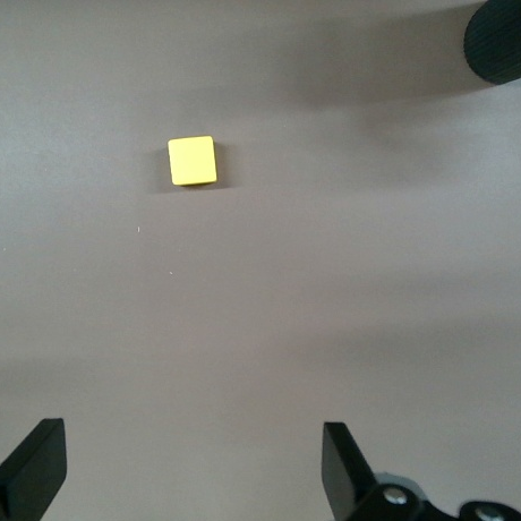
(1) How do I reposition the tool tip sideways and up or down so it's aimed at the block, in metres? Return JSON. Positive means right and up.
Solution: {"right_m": -0.025, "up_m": 0.147}
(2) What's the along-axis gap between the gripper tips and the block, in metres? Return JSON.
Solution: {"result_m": 0.345}
